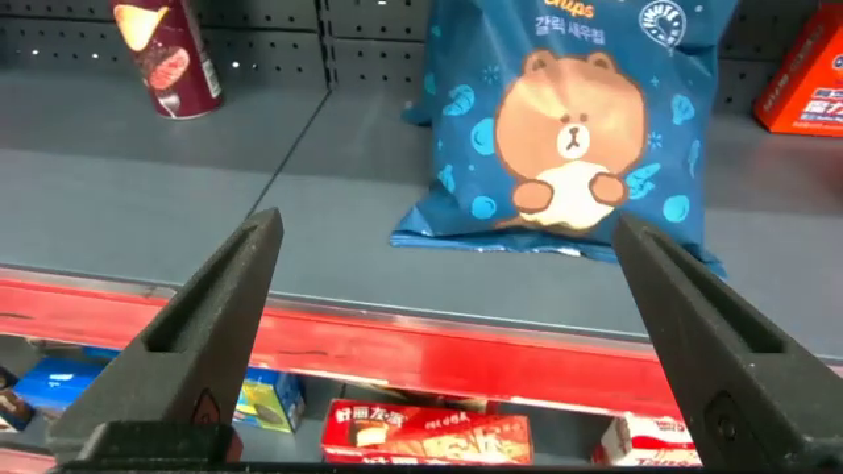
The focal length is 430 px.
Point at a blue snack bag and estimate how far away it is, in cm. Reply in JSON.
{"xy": [567, 133], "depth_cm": 24.2}
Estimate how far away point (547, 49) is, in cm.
23.6
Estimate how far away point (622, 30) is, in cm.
24.9
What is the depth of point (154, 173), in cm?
35.8
